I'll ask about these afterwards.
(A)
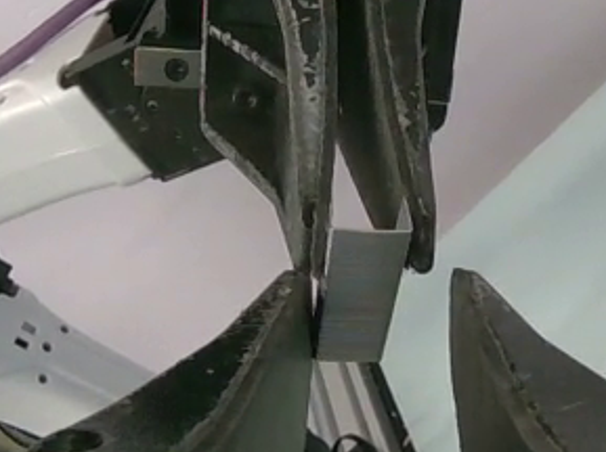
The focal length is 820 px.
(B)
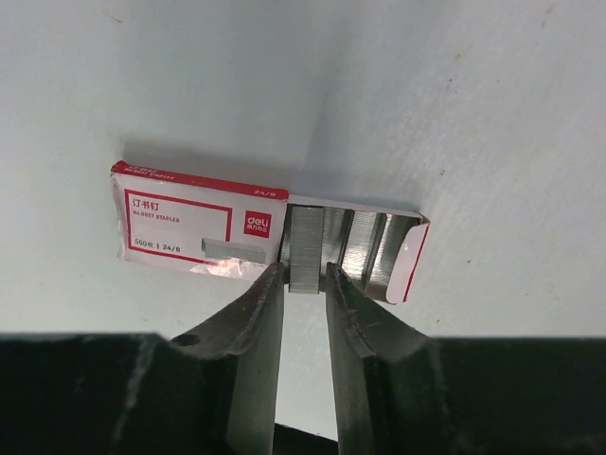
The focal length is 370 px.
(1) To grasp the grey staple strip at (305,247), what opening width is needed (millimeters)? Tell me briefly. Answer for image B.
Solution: About 13 mm.
